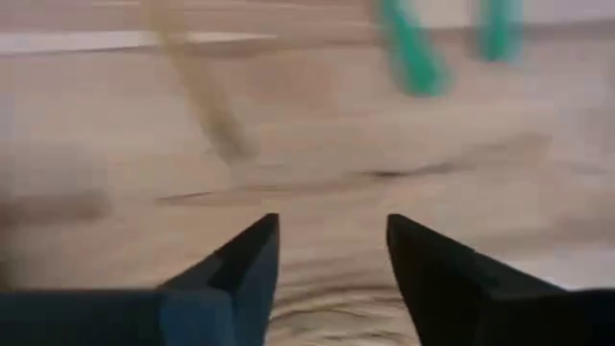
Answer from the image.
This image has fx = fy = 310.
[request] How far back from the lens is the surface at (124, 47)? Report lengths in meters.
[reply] It's roughly 0.157 meters from the lens.
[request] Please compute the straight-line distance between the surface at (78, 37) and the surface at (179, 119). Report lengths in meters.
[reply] I get 0.060 meters.
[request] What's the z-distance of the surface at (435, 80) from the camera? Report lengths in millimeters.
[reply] 182 millimeters, roughly.
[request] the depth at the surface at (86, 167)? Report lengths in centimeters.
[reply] Roughly 17.2 centimeters from the viewpoint.
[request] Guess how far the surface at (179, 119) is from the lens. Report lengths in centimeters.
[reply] Approximately 17.0 centimeters.
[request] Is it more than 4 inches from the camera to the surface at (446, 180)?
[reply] yes
